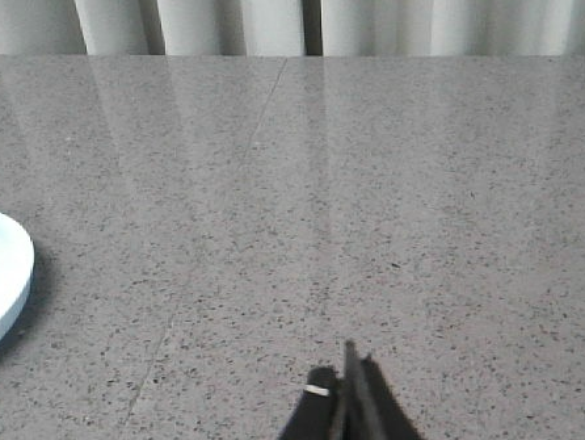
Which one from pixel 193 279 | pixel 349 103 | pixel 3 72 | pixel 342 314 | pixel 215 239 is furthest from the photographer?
pixel 3 72

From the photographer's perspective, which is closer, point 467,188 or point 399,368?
point 399,368

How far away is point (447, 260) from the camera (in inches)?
15.30

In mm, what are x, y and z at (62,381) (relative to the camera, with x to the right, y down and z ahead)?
(-114, 81, 331)

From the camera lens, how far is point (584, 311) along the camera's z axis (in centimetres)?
34.2

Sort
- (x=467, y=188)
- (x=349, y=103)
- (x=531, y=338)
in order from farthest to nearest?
1. (x=349, y=103)
2. (x=467, y=188)
3. (x=531, y=338)

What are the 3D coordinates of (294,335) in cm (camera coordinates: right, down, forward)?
(0.1, 6.2, 34.4)

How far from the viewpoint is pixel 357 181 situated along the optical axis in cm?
47.4

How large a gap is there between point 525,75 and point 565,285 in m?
0.33

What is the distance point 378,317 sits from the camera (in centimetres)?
35.1

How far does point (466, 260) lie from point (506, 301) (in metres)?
0.04

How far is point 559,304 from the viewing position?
0.35 m

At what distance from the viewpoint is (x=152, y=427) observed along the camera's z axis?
11.86 inches

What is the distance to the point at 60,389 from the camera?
0.33 m

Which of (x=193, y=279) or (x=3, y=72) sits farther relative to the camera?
(x=3, y=72)

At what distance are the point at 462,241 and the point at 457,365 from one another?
109mm

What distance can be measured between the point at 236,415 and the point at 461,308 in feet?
0.45

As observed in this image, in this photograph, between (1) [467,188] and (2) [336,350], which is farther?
(1) [467,188]

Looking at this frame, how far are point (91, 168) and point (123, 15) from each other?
0.917ft

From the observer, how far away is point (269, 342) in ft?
1.12

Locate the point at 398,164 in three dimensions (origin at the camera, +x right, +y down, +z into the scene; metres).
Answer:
(0.081, -0.042, 0.493)

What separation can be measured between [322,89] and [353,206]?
0.21 meters

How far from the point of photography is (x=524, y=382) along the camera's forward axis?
305 mm
